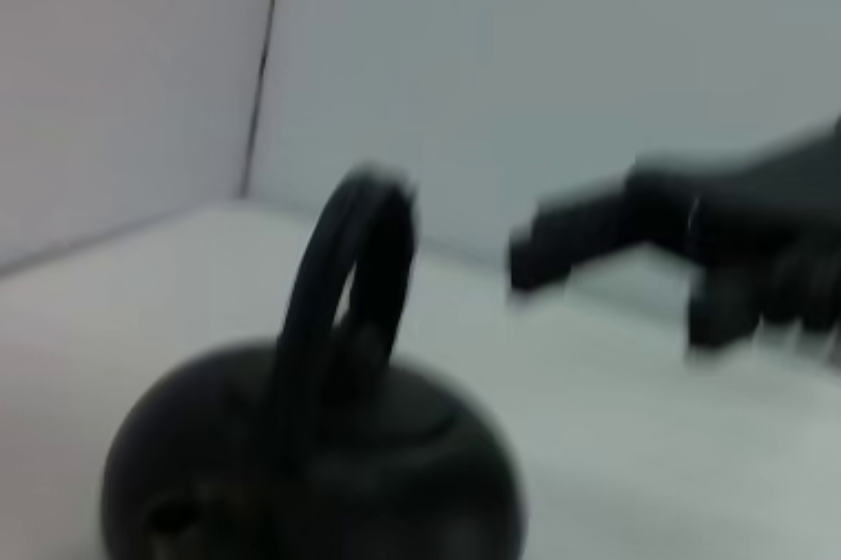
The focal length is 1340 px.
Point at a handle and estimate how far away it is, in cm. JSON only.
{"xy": [364, 235], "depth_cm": 39.1}
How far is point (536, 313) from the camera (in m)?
0.81
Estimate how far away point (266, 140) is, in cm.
90.0
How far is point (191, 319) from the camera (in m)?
0.69
